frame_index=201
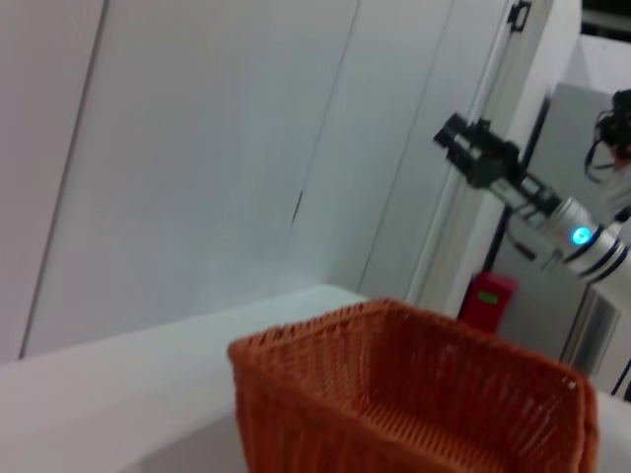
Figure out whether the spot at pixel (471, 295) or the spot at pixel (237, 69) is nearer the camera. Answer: the spot at pixel (237, 69)
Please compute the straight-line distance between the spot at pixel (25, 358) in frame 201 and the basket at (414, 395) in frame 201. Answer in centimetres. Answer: 35.0 cm
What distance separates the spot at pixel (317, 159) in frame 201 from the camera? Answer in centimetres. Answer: 83.8 cm
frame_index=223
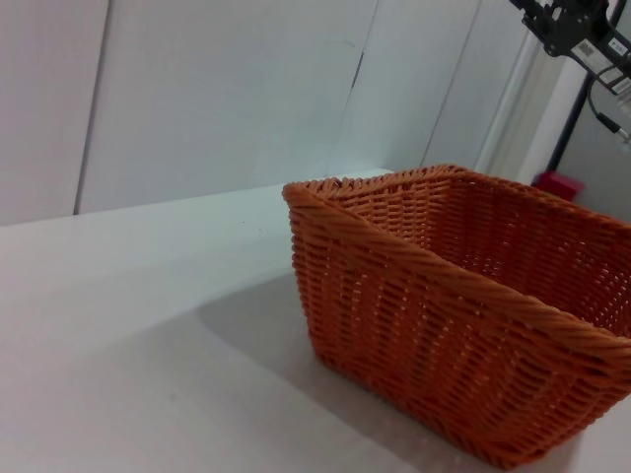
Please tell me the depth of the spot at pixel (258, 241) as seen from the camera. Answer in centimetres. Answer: 57.3 cm
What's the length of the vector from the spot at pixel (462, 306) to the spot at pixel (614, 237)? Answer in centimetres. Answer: 24.8 cm
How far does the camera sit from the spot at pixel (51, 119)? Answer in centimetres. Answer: 44.5 cm
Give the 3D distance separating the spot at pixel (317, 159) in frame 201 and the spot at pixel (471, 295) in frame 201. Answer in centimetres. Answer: 277.0 cm
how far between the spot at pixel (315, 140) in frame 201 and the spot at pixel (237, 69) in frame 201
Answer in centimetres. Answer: 21.6 cm
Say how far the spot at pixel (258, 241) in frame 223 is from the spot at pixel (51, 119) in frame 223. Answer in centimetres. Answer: 21.0 cm
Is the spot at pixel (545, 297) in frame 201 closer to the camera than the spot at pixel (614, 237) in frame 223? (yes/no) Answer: no
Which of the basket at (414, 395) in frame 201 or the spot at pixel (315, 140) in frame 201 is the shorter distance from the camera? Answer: the basket at (414, 395) in frame 201
